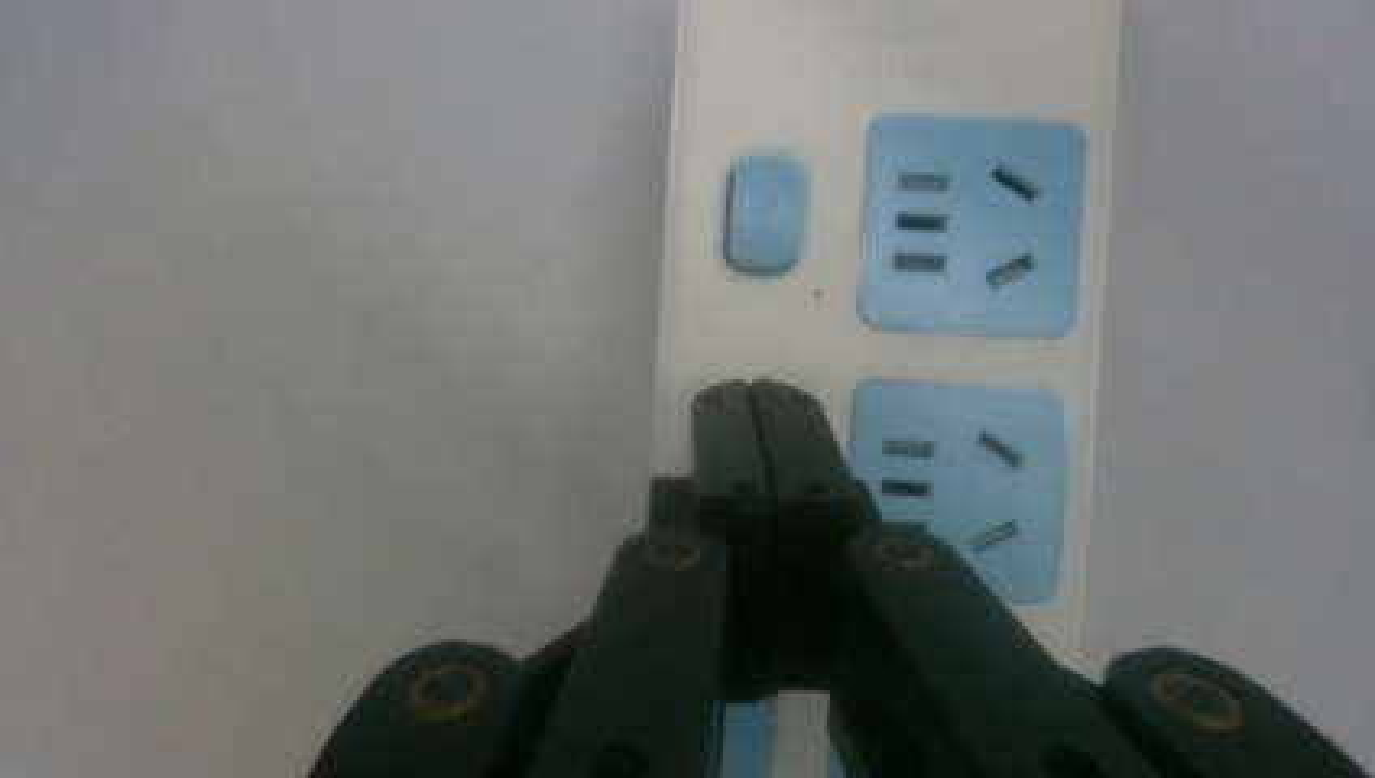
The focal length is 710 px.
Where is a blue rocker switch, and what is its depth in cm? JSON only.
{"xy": [766, 212], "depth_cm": 11.1}
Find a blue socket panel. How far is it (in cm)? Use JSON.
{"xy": [955, 491], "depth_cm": 11.1}
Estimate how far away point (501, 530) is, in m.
0.146
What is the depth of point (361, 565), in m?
0.147
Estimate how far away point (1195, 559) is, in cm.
14.0
